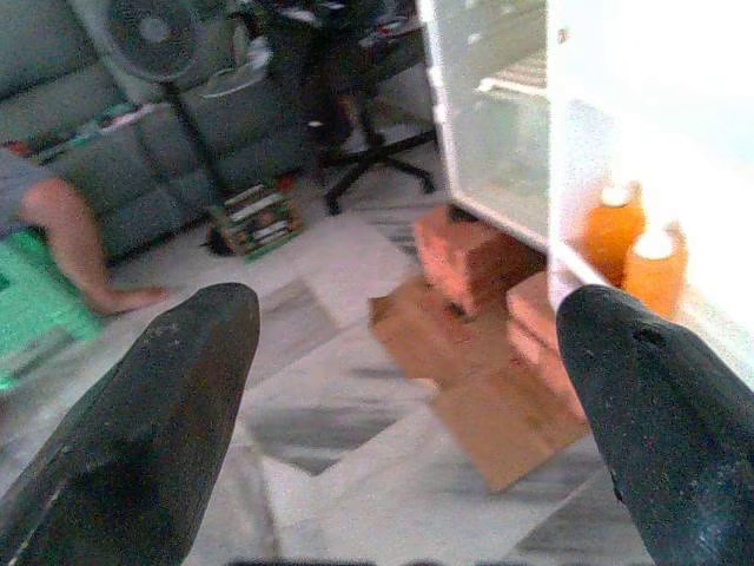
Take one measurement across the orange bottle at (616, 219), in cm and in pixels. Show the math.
True span ≈ 11.4 cm
Edge pixels: (597, 267), (631, 183)
Apparent span = √((631 − 597)² + (267 − 183)²) = 91 px
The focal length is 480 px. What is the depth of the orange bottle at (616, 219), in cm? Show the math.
Distance = focal length × true span ÷ apparent span = 480 × 11.4 ÷ 91 = 60.1 cm
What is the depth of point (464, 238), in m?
1.051
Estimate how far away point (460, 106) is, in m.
0.976
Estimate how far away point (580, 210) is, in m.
0.626
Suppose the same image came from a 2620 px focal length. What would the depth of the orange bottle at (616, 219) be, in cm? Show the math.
Distance = focal length × true span ÷ apparent span = 2620 × 11.4 ÷ 91 = 328.2 cm
